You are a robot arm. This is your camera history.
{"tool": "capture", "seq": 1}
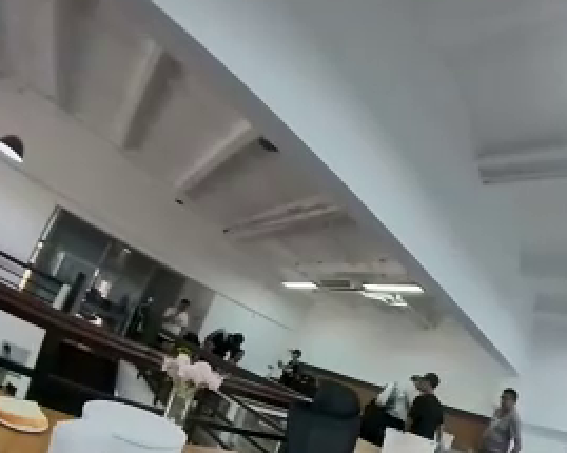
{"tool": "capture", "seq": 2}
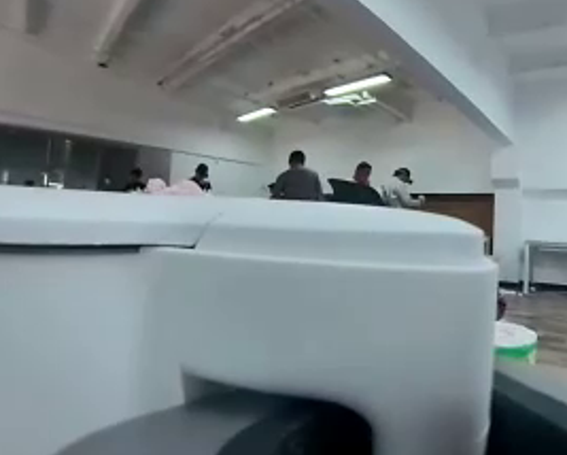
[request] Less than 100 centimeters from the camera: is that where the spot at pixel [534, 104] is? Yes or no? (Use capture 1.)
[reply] No
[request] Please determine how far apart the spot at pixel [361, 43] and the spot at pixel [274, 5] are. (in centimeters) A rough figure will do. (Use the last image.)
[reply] 128 centimeters
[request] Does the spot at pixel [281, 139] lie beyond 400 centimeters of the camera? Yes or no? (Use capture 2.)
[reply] Yes
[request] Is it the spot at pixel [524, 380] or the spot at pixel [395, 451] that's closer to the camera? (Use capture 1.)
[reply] The spot at pixel [395, 451]
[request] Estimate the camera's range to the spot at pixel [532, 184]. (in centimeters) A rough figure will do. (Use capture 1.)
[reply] 249 centimeters
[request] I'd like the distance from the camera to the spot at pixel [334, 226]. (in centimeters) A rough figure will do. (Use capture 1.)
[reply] 512 centimeters
